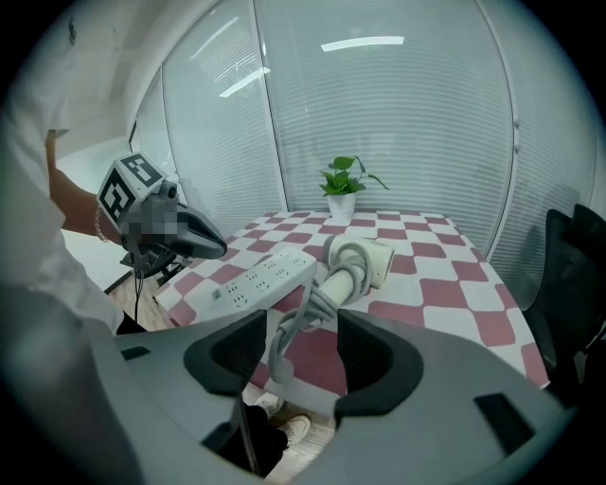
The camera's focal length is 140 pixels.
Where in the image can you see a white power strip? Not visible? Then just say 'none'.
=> (260, 275)
